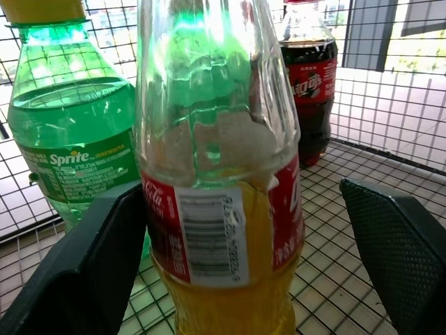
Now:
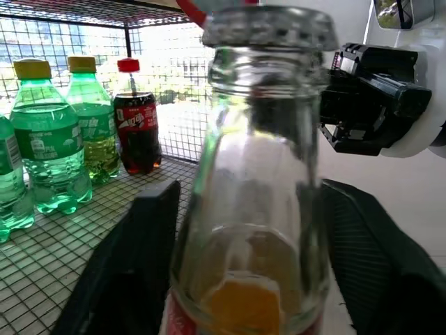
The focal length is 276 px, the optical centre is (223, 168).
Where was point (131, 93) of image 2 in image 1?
[303, 41]
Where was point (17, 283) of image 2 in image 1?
out of view
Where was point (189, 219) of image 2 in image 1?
on the gripper
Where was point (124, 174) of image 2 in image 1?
hidden
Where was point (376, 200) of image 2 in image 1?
on the gripper
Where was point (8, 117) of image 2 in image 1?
[135, 84]
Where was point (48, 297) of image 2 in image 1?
out of view
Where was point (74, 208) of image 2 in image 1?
hidden
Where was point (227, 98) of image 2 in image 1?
out of view
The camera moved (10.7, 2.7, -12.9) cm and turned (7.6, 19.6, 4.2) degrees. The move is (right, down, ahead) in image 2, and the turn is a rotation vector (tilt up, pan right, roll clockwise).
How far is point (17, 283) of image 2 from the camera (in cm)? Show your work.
In image 1: out of view, so can't triangulate
Depth by eye ≈ 21.7 cm
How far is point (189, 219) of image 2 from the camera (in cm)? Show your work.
In image 1: it moves with the camera, so can't triangulate
Depth by eye ≈ 7.9 cm
